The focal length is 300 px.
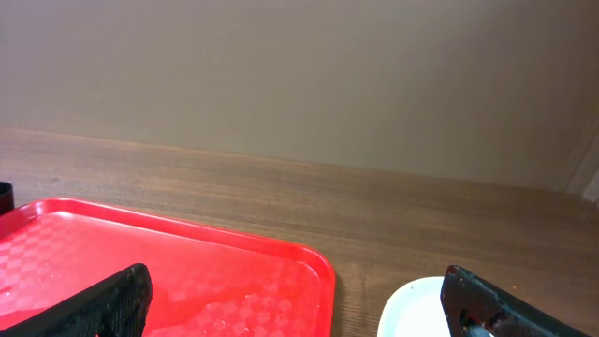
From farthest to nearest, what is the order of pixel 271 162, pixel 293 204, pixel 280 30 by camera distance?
pixel 271 162, pixel 280 30, pixel 293 204

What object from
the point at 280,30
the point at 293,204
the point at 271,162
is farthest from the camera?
the point at 271,162

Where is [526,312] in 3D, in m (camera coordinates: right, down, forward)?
(0.049, 0.031, 0.064)

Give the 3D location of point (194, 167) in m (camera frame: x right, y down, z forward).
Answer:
(-0.192, 0.000, 0.569)

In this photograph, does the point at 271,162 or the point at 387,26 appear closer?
the point at 387,26

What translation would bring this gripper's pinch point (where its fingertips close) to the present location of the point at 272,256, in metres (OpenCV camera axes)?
(-0.029, 0.073, 0.272)

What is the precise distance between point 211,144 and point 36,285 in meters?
0.39

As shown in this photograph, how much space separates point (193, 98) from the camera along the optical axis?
1.977 feet

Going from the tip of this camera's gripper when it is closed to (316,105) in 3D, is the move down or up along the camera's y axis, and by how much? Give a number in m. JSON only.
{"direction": "up", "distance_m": 0.155}

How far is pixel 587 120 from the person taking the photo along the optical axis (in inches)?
21.96

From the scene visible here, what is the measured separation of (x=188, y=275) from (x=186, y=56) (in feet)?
1.36

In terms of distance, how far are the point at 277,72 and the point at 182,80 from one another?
187 mm

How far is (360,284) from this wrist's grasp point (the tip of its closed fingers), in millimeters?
277

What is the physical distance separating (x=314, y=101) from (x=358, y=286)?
1.183 feet

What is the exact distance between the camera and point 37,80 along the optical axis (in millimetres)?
613

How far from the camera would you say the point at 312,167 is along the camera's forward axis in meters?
0.62

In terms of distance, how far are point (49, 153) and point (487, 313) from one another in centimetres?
71.0

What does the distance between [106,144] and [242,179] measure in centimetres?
31.8

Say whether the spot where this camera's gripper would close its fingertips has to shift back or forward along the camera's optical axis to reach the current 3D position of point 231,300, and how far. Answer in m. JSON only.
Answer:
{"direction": "forward", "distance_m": 0.211}

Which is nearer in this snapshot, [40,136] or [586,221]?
[586,221]

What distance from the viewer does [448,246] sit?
0.42m

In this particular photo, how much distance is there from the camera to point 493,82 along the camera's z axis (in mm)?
545

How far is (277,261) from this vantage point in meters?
0.36

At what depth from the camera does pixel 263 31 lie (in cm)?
54.0

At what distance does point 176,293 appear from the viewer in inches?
12.08

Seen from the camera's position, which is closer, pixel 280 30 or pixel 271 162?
pixel 280 30

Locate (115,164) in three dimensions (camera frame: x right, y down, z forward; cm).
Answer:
(-32.9, -0.6, 54.8)
